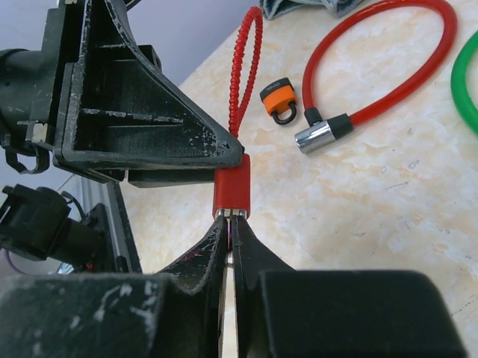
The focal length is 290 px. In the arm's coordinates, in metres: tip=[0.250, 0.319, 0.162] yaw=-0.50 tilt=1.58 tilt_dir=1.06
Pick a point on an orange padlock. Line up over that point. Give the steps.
Orange padlock: pixel (278, 96)
Spot straight below the gripper: (231, 221)
Offset right in the image ≈ -0.001 m
Offset up in the image ≈ 0.258 m
Image right, in the arm's axes = (cos(yaw), sin(yaw)) = (cos(-0.50), sin(-0.50)) = (0.878, -0.479)
Image up, in the arm's axes = (-sin(yaw), cos(yaw)) = (0.479, 0.878)
Move = offset right × image right + offset up × image up = -0.001 × (0.878, -0.479) + 0.258 × (0.479, 0.878) = (0.123, 0.227) m
New position = tip + move = (0.250, 0.319) + (0.123, 0.227) = (0.373, 0.546) m
Length of the move = √(0.123² + 0.227²) = 0.258 m
Lined up before the move (within 0.02 m)? 0.258 ≥ 0.02, so no
